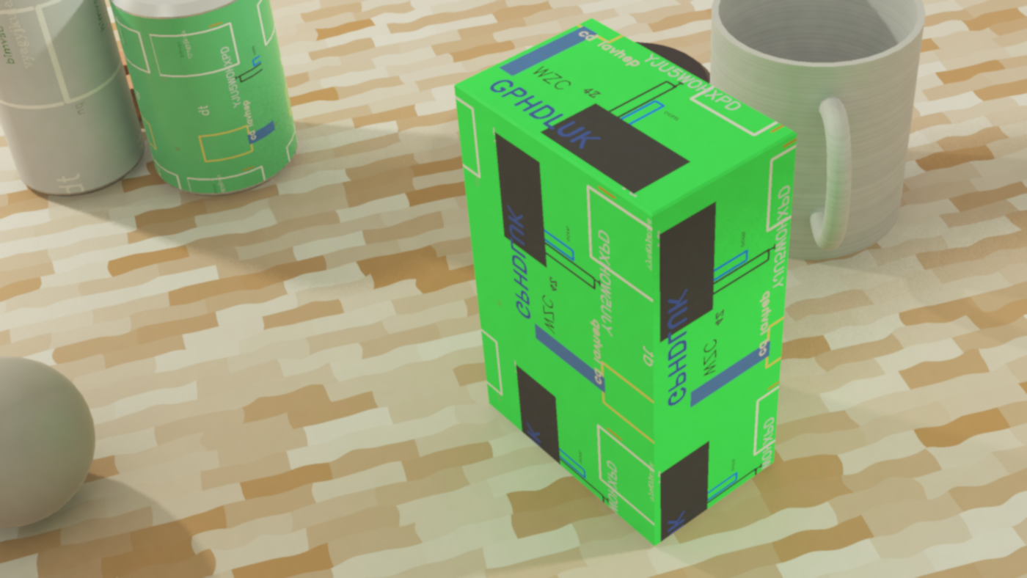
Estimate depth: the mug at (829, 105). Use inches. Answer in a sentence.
The camera is 24.2 in from the mug at (829, 105).
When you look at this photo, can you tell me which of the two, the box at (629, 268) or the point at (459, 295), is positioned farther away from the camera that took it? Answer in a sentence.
It's the point at (459, 295).
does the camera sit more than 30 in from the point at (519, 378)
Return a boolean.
False
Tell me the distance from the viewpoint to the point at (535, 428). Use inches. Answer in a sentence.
The depth is 23.6 in.
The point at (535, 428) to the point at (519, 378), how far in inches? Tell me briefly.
Somewhere around 0.9 in.
